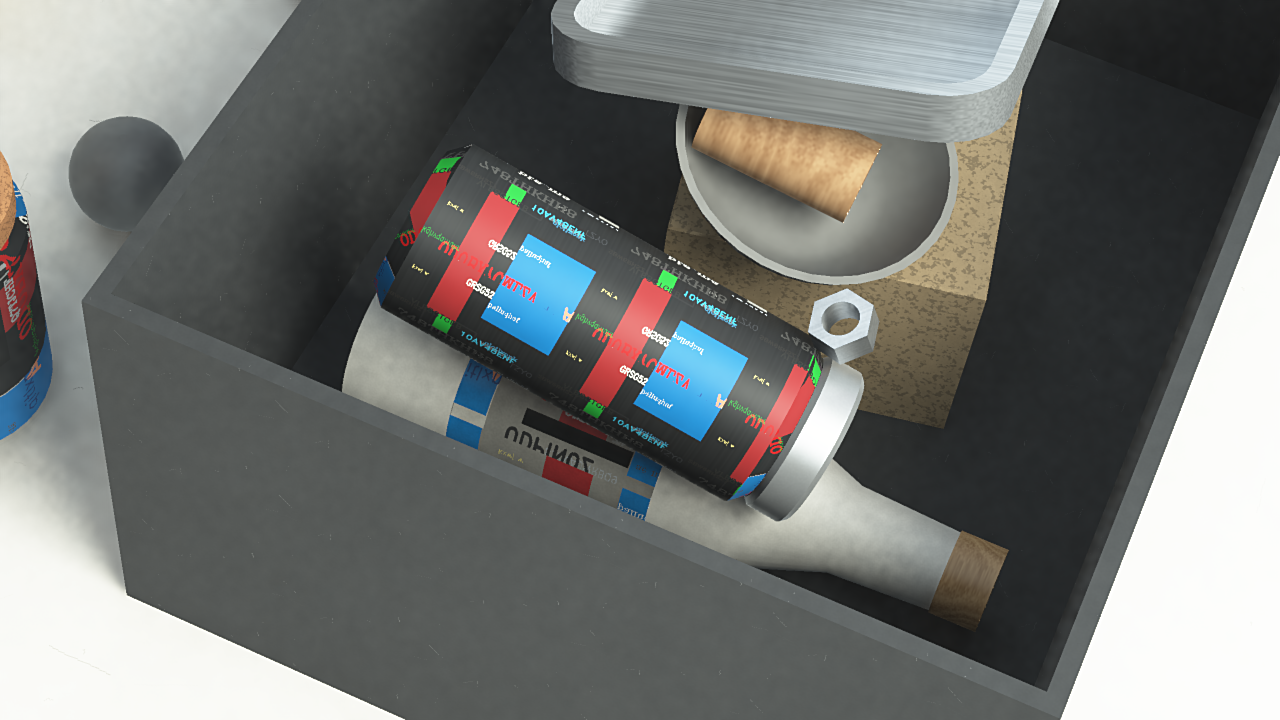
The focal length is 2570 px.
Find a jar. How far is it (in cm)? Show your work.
Position in the image: (618, 333)
Edge pixels: (408, 215), (833, 456)
Apparent span = √((833 - 408)² + (456 - 215)²) = 489 px
True span ≈ 15.2 cm
Depth = focal length × true span / apparent span = 2570 × 15.2 / 489 = 79.9 cm
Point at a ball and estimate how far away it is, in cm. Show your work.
Position in the image: (122, 170)
Edge pixels: (85, 213), (152, 122)
Apparent span = √((152 - 85)² + (213 - 122)²) = 113 px
True span ≈ 4.1 cm
Depth = focal length × true span / apparent span = 2570 × 4.1 / 113 = 93.2 cm
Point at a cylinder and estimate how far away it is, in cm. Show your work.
Position in the image: (791, 156)
Edge pixels: (713, 109), (862, 183)
Apparent span = √((862 - 713)² + (183 - 109)²) = 166 px
True span ≈ 5.5 cm
Depth = focal length × true span / apparent span = 2570 × 5.5 / 166 = 85.2 cm
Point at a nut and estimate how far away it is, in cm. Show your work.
Position in the image: (836, 312)
Edge pixels: (811, 339), (876, 313)
Apparent span = √((876 - 811)² + (339 - 313)²) = 70 px
True span ≈ 2.2 cm
Depth = focal length × true span / apparent span = 2570 × 2.2 / 70 = 80.8 cm
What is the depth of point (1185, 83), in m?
1.045
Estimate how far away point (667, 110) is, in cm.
101.9
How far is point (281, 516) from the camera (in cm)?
78.6
